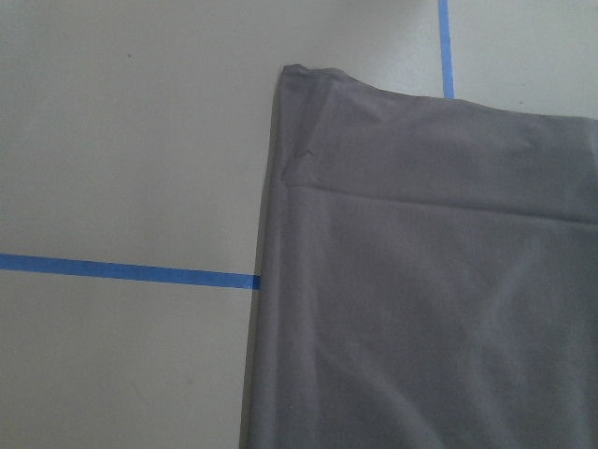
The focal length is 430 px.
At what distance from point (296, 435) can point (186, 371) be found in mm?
84

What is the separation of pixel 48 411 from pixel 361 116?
306 millimetres

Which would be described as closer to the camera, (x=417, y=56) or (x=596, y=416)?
(x=596, y=416)

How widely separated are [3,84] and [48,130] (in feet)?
0.159

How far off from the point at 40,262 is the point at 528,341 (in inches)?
14.04

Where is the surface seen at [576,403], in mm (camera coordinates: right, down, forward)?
(210, 134, 328)

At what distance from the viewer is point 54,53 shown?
1.071ft

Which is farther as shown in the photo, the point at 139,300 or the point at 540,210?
the point at 540,210

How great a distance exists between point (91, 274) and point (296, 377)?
0.505ft

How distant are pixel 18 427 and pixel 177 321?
108 millimetres

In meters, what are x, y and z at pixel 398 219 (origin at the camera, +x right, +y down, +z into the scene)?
(0.078, -0.006, 0.344)

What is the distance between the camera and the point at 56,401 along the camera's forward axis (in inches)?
10.43

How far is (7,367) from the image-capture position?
0.265m

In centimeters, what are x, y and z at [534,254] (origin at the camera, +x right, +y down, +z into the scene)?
(19.5, 2.3, 35.9)

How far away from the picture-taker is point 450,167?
14.47 inches

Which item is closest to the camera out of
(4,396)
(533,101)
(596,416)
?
(4,396)

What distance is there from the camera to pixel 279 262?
12.39 inches

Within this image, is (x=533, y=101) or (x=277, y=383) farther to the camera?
(x=533, y=101)

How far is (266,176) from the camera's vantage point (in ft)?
1.092

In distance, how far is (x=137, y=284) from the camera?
293 mm

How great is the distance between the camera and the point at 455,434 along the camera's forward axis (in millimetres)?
306

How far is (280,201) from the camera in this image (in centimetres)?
32.7

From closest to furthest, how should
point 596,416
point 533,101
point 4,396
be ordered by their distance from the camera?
1. point 4,396
2. point 596,416
3. point 533,101
